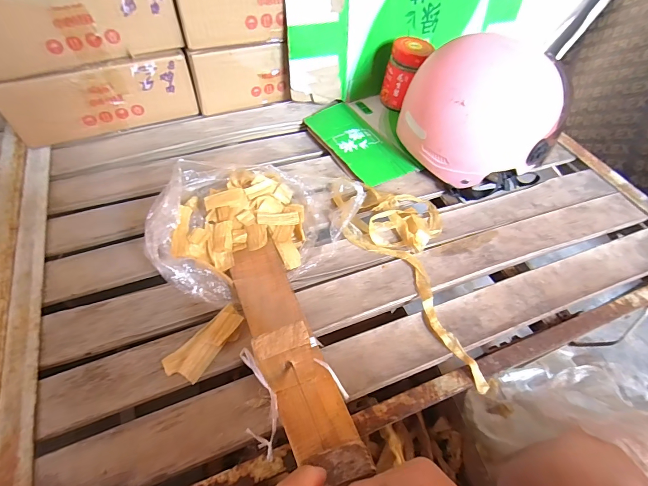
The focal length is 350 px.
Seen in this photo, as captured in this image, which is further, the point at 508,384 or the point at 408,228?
the point at 508,384

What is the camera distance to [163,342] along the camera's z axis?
38.1 cm

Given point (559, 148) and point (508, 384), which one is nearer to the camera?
point (559, 148)

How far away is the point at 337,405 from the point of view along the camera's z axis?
326mm

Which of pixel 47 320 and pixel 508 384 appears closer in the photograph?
pixel 47 320

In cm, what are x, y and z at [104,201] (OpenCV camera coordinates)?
(-32.0, -6.1, 50.7)

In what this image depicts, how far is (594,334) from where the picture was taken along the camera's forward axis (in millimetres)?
910

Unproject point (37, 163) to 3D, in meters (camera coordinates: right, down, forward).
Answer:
(-0.437, -0.121, 0.531)

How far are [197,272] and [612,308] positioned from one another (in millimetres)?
507

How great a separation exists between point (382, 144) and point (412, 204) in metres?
0.132

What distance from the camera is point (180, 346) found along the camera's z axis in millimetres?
376

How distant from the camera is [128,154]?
557 mm

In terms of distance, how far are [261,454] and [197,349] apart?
12.1cm

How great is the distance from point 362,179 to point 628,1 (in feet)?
4.179

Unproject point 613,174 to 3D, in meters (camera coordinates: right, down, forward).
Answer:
(0.482, -0.114, 0.580)

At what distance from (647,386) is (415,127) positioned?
740 millimetres

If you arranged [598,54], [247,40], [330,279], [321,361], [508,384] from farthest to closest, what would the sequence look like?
[598,54] > [508,384] > [247,40] > [330,279] > [321,361]

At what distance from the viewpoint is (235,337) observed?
0.382m

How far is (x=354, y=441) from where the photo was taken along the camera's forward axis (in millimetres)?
304

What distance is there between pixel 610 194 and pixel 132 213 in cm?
73.4

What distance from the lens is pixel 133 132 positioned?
1.918 feet

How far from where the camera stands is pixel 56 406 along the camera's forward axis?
339 mm

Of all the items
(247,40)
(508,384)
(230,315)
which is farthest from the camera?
(508,384)
